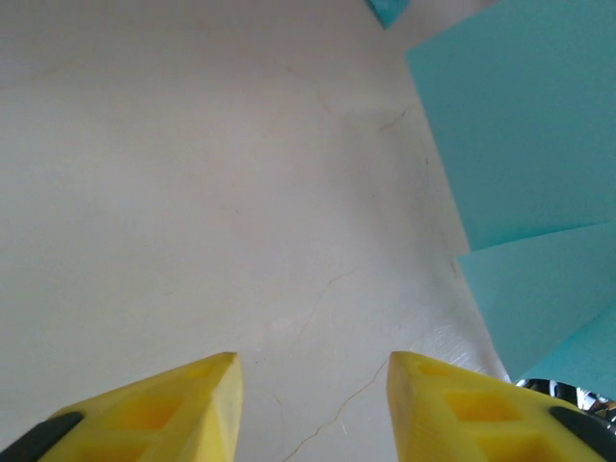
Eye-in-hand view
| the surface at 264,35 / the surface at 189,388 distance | 6.2in |
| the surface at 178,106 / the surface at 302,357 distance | 5.1in |
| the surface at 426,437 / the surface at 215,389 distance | 1.6in |
